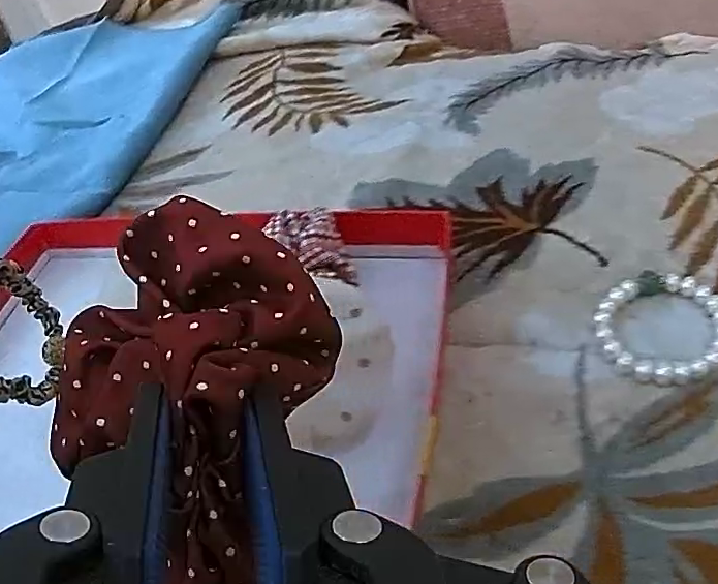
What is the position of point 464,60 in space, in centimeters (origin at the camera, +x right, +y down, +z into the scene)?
(9.6, -19.0, 50.9)

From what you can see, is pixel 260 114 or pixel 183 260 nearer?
pixel 183 260

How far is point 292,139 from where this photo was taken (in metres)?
0.451

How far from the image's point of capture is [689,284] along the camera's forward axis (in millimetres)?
284

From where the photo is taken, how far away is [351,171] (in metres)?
0.407

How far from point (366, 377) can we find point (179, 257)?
13.9cm

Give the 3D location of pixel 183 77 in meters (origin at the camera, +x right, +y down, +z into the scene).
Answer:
(-0.148, -0.187, 0.515)

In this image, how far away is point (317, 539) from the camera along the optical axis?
0.078m

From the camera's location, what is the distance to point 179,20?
24.66 inches

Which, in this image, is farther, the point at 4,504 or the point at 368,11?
the point at 368,11

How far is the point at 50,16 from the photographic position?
1.082 m

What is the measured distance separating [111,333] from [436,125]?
13.74 inches

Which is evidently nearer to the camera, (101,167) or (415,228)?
(415,228)

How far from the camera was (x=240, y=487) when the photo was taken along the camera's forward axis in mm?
106

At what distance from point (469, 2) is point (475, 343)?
0.383 meters

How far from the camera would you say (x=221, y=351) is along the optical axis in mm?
113

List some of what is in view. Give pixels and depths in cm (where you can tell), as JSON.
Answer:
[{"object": "leaf-print bedspread", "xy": [675, 517], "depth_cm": 21.0}, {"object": "tray", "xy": [399, 227], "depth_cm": 32.5}, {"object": "tie", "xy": [2, 341]}, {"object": "pearl bracelet", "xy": [662, 331]}, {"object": "dark red polka-dot scrunchie", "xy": [210, 308]}]

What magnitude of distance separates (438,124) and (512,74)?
0.314 ft
